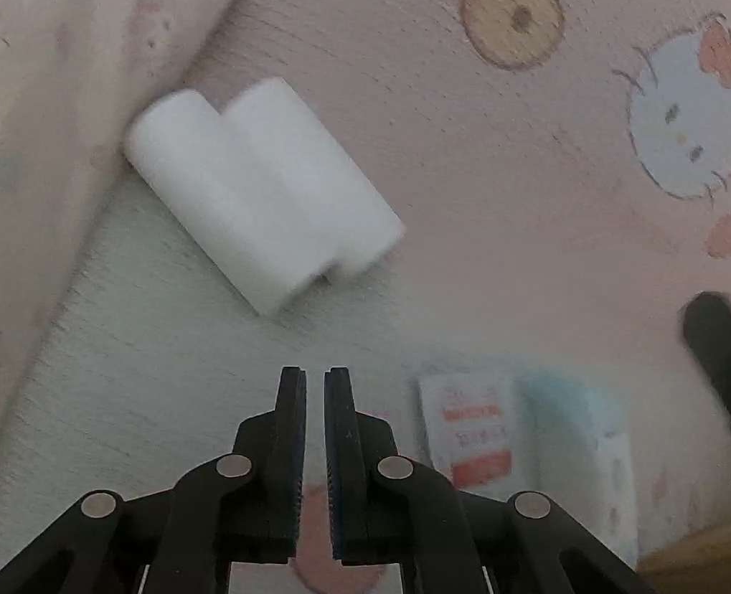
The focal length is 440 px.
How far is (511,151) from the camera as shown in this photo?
10.37 inches

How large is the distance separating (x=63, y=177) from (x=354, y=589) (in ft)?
0.71

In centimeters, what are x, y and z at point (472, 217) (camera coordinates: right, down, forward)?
(7.0, -5.1, 27.8)

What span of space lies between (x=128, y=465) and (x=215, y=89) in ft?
0.62

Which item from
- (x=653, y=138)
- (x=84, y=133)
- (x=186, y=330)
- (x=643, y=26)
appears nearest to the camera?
(x=84, y=133)

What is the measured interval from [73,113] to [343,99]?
144mm

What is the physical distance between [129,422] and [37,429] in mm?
38

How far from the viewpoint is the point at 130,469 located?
0.465ft

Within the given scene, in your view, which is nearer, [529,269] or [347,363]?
[347,363]

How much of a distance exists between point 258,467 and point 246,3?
0.22 metres

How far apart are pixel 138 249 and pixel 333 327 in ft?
0.33

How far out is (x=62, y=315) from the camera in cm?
14.6

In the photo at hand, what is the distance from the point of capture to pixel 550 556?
5.5 cm

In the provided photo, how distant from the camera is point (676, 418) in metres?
0.43

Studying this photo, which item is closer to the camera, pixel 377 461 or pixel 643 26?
pixel 377 461

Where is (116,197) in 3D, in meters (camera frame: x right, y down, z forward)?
(-0.112, -0.044, 0.172)

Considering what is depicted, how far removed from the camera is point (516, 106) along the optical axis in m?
0.24

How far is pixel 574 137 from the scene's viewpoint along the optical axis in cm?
26.5

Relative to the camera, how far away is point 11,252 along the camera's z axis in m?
0.12

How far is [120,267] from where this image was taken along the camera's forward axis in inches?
6.57

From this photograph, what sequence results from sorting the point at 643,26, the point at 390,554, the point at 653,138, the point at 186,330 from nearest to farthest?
the point at 390,554, the point at 186,330, the point at 643,26, the point at 653,138

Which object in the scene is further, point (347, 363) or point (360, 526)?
point (347, 363)

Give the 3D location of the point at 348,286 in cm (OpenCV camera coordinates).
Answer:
(-0.9, -0.5, 23.1)
